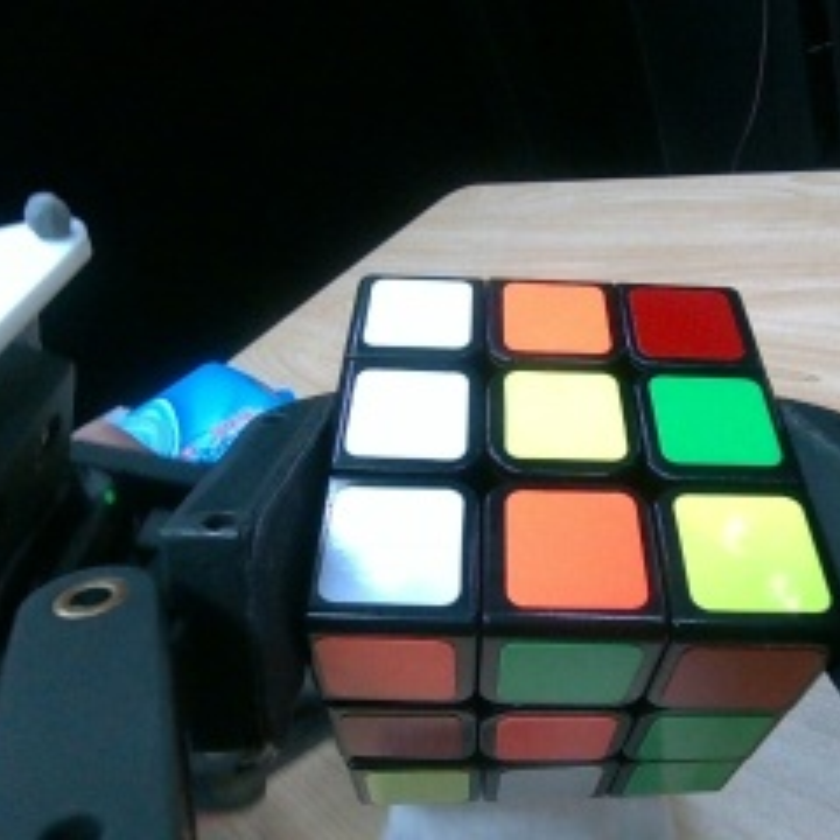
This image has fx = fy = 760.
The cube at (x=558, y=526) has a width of 5 cm.
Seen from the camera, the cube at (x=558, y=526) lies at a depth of 8 cm.
